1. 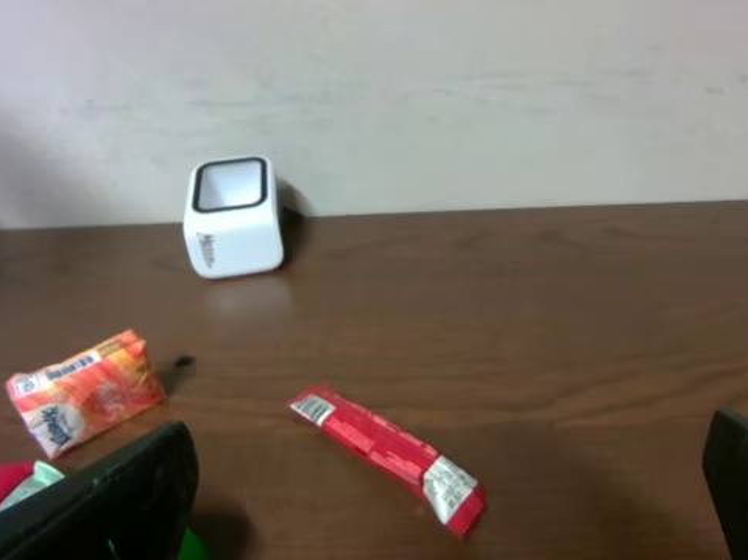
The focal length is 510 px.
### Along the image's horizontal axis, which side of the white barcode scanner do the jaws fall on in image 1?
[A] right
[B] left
[A]

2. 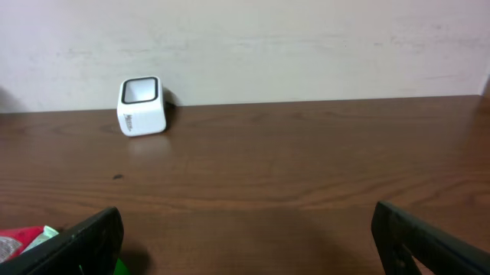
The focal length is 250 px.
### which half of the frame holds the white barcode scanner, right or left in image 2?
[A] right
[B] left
[B]

